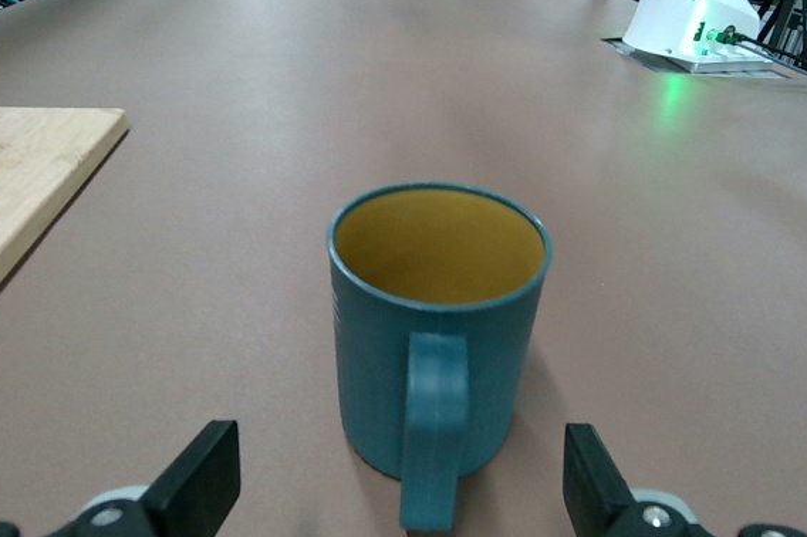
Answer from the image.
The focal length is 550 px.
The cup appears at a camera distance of 10 inches.
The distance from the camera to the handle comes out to 6 inches.
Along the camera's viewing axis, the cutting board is 16 inches out.
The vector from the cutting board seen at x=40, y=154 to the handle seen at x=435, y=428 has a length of 15 inches.
